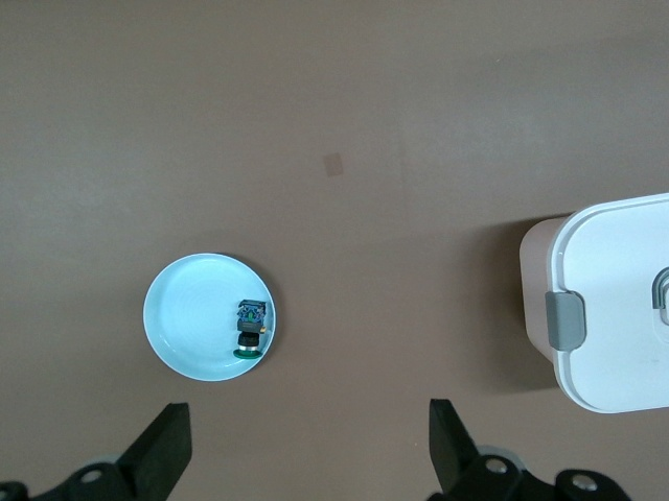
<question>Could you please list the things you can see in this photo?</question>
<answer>There is a light blue plate with a small dark toy-like figure on it, a white lidded container with a grey latch, and two black gripper fingers.</answer>
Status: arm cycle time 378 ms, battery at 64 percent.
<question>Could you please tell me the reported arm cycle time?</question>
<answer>378 ms</answer>
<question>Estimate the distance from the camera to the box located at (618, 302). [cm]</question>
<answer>42.1</answer>
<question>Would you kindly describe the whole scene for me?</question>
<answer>The camera looks down on a plain brownish surface with a round, pale dish on the left holding a small dark object with a green end. A white lidded container is partly visible at the right edge. Two black gripper fingers reach in from the bottom.</answer>
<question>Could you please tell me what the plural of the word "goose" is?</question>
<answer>Geese</answer>
